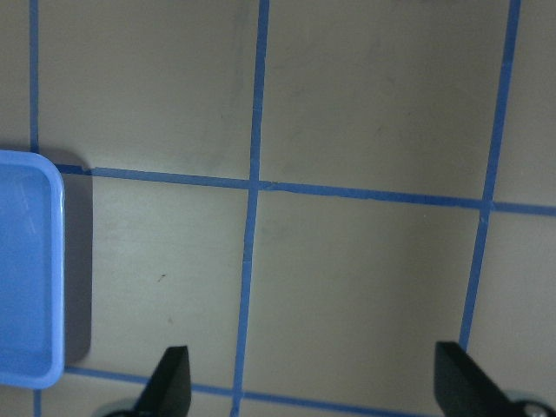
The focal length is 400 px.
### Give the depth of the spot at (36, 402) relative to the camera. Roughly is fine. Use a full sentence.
The depth at the spot at (36, 402) is 492 millimeters.

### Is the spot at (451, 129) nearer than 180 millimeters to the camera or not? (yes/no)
no

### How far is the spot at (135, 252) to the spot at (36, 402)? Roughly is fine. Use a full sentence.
The spot at (135, 252) and the spot at (36, 402) are 238 millimeters apart.

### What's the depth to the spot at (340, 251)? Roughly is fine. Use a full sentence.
The range from the camera to the spot at (340, 251) is 429 millimeters.

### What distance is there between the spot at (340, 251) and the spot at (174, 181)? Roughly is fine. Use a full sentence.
A straight line from the spot at (340, 251) to the spot at (174, 181) would be 192 millimeters long.

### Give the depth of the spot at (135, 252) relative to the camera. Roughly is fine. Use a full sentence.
The camera's distance to the spot at (135, 252) comes out to 449 millimeters.

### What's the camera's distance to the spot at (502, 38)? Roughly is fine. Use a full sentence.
In camera coordinates, the spot at (502, 38) has a depth of 383 millimeters.

